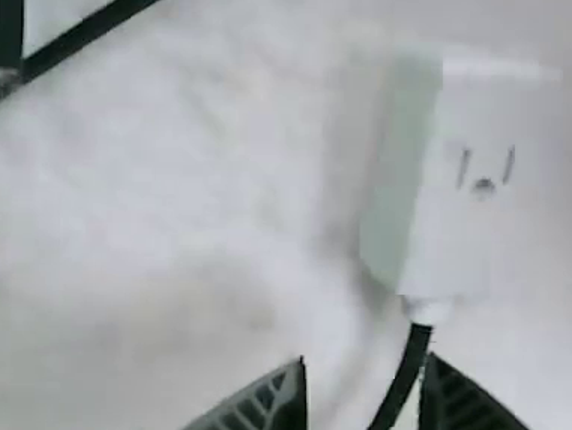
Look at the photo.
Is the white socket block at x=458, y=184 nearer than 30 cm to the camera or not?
Yes
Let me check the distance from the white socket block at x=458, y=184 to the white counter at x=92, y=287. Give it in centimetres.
~9.2 cm
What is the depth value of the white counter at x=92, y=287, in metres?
~0.171 m
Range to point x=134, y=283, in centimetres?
~17.0 cm
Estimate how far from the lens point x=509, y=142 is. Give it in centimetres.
~14.8 cm
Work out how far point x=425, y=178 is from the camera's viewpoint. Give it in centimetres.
~15.2 cm
